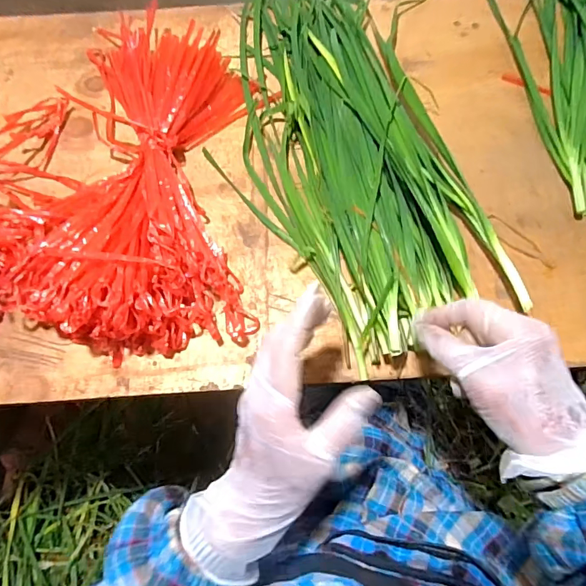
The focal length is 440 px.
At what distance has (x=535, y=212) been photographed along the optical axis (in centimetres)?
43.1

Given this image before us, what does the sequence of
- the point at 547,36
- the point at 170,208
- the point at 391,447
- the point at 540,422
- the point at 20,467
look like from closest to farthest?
the point at 540,422 → the point at 170,208 → the point at 391,447 → the point at 547,36 → the point at 20,467

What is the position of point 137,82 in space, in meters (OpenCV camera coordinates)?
(-0.158, -0.213, 0.433)

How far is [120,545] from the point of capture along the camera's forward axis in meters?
0.283

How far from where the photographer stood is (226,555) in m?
0.271

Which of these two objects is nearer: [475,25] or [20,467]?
[475,25]

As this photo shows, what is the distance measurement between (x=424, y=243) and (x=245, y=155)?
0.657 ft

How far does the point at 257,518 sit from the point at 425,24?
0.543 meters

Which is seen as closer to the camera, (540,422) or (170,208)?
(540,422)

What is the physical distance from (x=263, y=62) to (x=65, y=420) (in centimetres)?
77.6

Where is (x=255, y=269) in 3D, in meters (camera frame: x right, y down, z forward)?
(-0.036, -0.022, 0.407)

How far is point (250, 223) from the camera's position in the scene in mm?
421

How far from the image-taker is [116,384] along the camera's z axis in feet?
1.217

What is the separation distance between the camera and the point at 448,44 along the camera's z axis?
498 millimetres

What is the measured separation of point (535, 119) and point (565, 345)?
0.238 metres

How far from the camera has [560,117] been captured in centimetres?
44.9

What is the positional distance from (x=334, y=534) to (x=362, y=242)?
241mm

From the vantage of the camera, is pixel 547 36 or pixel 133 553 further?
pixel 547 36

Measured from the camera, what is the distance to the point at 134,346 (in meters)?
0.377

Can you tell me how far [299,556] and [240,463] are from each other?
13.1cm

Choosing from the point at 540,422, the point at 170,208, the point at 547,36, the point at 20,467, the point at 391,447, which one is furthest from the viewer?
the point at 20,467

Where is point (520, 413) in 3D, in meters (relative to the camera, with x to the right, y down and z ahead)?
(0.130, 0.069, 0.258)

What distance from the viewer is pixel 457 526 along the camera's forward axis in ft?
1.298
